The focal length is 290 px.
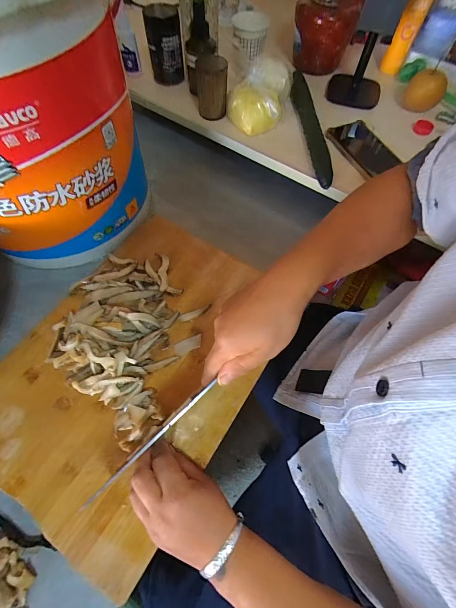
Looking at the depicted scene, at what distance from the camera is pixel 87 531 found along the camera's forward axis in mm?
295

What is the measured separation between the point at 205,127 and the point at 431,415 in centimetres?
57.4

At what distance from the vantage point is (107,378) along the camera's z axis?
0.352 metres

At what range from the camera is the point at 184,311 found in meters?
0.413

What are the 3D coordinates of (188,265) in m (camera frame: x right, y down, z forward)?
(-0.061, -0.060, 0.449)

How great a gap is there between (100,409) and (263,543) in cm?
22.7

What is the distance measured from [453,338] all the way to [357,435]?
0.315 feet

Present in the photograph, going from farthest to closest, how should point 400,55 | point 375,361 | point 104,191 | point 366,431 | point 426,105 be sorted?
point 400,55 → point 426,105 → point 104,191 → point 375,361 → point 366,431

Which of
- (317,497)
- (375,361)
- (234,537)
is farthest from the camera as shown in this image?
(317,497)

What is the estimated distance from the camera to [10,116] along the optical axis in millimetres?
262

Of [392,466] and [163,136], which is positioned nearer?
[392,466]

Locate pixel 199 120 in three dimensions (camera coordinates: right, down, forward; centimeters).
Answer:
(-5.5, -35.2, 55.0)

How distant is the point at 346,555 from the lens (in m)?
0.294

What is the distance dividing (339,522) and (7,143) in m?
0.500

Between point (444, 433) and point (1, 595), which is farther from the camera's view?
point (1, 595)

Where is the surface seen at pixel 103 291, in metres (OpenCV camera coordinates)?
(-0.171, -0.017, 0.398)

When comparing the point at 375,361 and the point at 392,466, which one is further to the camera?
the point at 375,361

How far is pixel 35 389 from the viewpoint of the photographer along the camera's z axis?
14.20 inches

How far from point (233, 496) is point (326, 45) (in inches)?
47.83

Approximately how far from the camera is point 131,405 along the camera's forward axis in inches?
13.50

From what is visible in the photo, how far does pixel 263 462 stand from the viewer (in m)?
0.960

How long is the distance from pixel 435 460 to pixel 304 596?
18.1cm

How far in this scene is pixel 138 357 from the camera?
36.6cm
